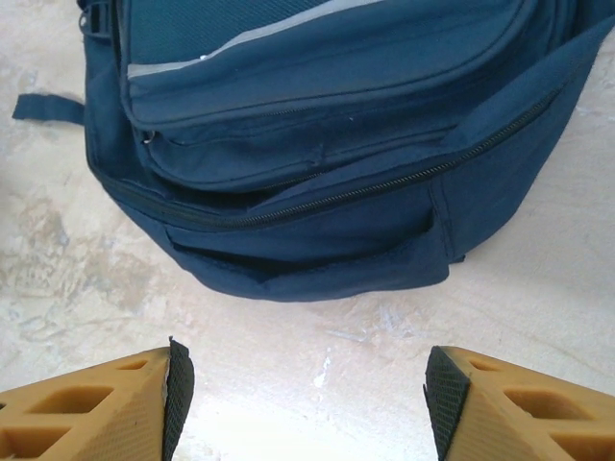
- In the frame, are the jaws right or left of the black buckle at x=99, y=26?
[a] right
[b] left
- a
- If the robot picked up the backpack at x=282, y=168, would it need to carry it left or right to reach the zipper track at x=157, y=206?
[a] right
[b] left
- b
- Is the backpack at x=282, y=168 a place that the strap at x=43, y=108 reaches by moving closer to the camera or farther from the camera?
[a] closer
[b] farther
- a
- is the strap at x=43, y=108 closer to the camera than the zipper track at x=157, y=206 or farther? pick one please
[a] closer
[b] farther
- b
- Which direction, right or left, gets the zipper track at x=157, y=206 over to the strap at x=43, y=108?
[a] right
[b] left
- b
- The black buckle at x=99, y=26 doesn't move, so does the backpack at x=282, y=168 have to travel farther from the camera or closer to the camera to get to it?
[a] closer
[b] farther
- b
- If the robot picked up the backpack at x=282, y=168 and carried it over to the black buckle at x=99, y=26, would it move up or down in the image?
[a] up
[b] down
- a
